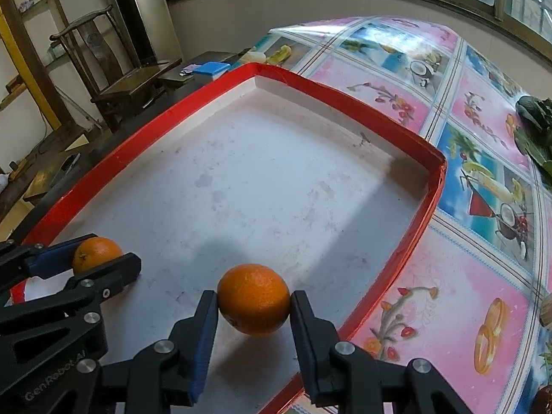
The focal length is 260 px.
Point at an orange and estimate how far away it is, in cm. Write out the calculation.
Location: (254, 297)
Endpoints: (217, 299), (289, 299)
Size in pixels = 289 - 217 = 72 px
True size: about 3.1 cm
Depth = focal length * true size / size in pixels = 260 * 3.1 / 72 = 11.2 cm
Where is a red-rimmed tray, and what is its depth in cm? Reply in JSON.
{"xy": [268, 167], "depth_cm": 17.5}
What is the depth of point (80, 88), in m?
1.27
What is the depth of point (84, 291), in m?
0.10
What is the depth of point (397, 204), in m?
0.15
